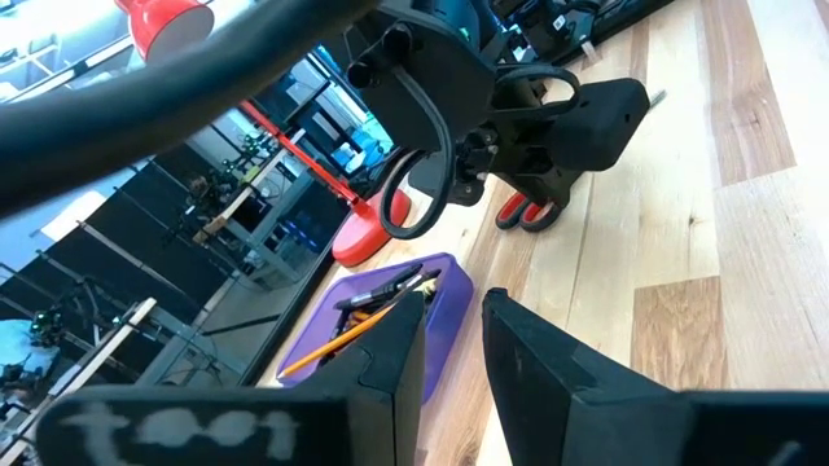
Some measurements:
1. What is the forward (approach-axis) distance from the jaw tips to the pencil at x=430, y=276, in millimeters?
About 254 millimeters.
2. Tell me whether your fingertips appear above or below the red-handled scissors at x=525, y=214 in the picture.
In the picture, the fingertips are below the red-handled scissors at x=525, y=214.
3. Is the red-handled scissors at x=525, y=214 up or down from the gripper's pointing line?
To aim directly at the red-handled scissors at x=525, y=214, the end effector must shift, in its own frame, down.
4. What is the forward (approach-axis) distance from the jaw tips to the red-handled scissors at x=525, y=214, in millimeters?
About 280 millimeters.
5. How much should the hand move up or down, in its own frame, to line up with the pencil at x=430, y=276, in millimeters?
In gripper coordinates, the vertical correction needed to align with the pencil at x=430, y=276 is 110 millimeters down.
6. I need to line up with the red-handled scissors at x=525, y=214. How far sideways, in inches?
3.5 inches right to line up with the red-handled scissors at x=525, y=214.
